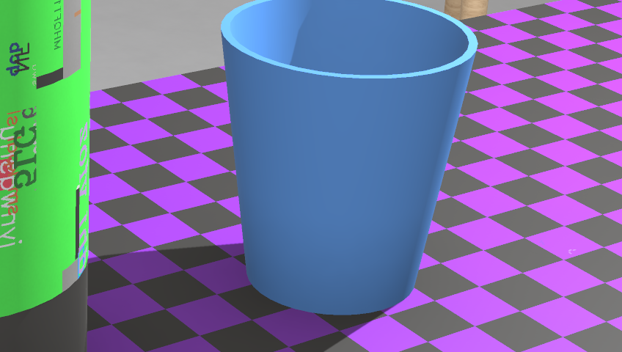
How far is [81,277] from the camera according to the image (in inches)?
20.17

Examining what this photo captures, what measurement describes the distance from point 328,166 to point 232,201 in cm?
11.7

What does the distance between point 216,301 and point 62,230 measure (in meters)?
0.10

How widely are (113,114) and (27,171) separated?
0.865ft

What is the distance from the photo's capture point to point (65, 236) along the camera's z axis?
49.4cm

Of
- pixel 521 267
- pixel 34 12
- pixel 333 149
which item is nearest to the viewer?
pixel 34 12

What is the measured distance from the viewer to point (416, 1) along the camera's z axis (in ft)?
9.64

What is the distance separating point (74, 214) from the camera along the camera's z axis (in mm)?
496

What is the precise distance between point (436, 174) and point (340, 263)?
1.74 inches

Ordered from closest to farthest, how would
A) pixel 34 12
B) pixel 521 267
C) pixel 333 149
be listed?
1. pixel 34 12
2. pixel 333 149
3. pixel 521 267

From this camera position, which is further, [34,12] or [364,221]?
[364,221]

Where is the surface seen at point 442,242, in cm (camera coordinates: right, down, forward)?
(4.9, 2.5, 63.8)

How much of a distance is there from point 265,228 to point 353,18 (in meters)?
0.09

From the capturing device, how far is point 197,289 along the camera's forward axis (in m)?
0.59

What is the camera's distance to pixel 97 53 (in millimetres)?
2603

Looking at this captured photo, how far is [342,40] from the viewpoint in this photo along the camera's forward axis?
2.009 ft

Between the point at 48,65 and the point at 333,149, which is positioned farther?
the point at 333,149

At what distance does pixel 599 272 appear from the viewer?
62.3 cm

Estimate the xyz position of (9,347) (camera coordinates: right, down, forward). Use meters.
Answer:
(-0.087, 0.050, 0.489)

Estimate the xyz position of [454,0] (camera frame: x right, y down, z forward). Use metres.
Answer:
(0.182, -0.222, 2.152)

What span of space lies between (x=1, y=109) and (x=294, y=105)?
114 millimetres

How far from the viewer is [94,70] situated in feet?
8.32

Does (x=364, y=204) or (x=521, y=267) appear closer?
(x=364, y=204)
